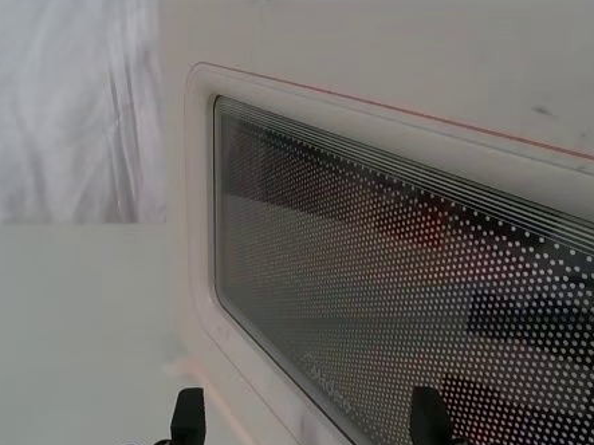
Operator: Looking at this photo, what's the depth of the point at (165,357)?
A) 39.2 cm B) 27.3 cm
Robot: A) 39.2 cm
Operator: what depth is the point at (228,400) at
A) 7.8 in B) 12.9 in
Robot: B) 12.9 in
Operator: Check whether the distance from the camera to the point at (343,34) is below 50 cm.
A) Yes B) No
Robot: A) Yes
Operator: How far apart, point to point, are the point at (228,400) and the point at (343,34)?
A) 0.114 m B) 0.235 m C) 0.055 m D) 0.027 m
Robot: B) 0.235 m
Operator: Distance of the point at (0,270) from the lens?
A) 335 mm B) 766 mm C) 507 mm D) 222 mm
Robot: C) 507 mm
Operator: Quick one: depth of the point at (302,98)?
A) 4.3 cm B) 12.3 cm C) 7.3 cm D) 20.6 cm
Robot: D) 20.6 cm
